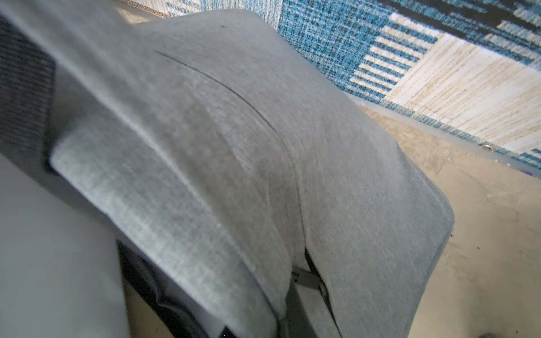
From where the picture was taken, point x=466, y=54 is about 254 mm away.
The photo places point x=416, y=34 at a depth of 254 mm.
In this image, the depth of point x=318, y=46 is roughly 307 mm.
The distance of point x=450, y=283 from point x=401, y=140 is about 191 mm.
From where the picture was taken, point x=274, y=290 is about 71 mm away.
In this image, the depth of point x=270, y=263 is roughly 72 mm.
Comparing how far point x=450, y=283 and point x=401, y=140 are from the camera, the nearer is point x=450, y=283.
